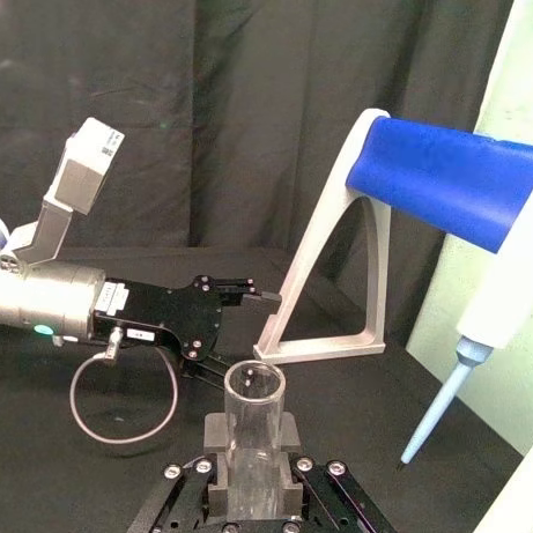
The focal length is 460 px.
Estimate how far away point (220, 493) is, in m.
0.13
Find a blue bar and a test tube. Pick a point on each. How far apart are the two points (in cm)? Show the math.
Blue bar: at (466, 184), depth ≈ 32.1 cm
Test tube: at (253, 382), depth ≈ 14.0 cm
Difference in the image plane ≈ 19.3 cm
Depth difference = 32.1 − 14.0 = 18.1 cm
Distance = √(difference in the image plane² + depth difference²) = √(19.3² + 18.1²) = 26.5 cm
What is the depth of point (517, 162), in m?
0.29
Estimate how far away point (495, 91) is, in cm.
76.4
